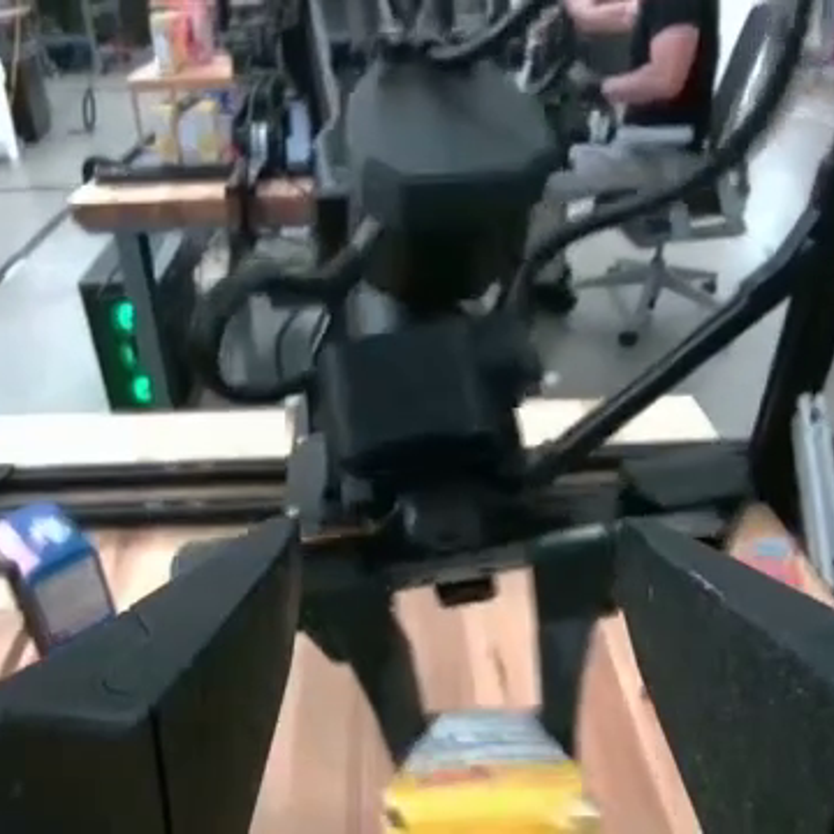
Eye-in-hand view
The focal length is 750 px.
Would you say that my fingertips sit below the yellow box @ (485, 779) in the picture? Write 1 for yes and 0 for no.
0.

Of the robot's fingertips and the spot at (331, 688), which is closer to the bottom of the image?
The spot at (331, 688) is closer to the bottom edge than the robot's fingertips.

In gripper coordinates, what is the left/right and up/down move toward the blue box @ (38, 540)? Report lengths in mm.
Shift 234 millimetres left and 169 millimetres down.

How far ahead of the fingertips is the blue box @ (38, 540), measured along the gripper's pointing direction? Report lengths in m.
The blue box @ (38, 540): 0.310 metres.

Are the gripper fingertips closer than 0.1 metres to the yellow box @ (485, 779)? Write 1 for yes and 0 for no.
1

